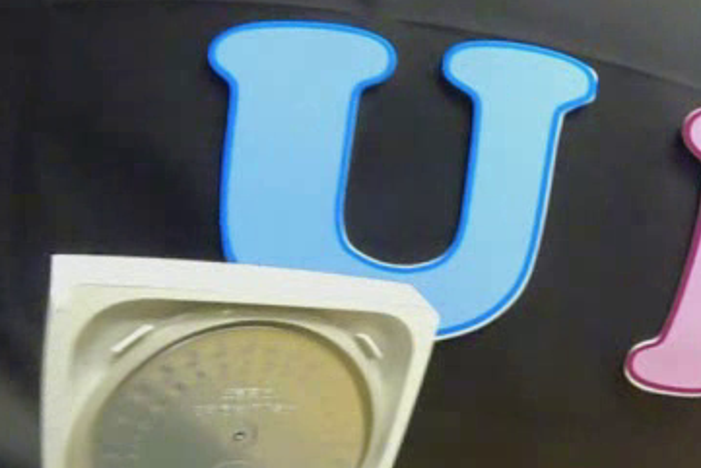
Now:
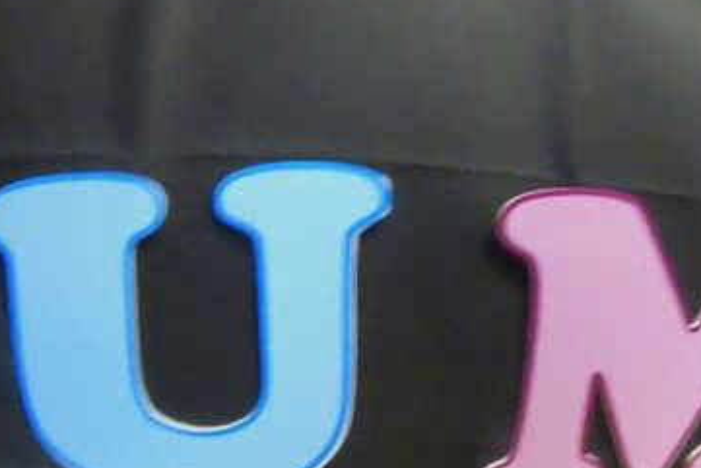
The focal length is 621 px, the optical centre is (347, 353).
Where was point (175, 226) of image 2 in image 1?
[401, 80]
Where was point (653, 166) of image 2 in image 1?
out of view
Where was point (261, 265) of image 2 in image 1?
[477, 124]
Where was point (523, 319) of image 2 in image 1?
[693, 215]
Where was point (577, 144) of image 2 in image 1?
out of view
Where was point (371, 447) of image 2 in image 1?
[539, 311]
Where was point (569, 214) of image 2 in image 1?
out of view
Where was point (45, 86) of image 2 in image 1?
out of view
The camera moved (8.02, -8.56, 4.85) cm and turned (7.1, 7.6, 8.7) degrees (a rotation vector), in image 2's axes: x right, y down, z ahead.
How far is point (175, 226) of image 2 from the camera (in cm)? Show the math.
Same point in image 1: (401, 80)
Lens distortion: too large to triangulate
Depth ≈ 47.1 cm
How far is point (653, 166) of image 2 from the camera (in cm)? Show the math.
Same point in image 1: out of view, so can't triangulate
Depth ≈ 46.0 cm
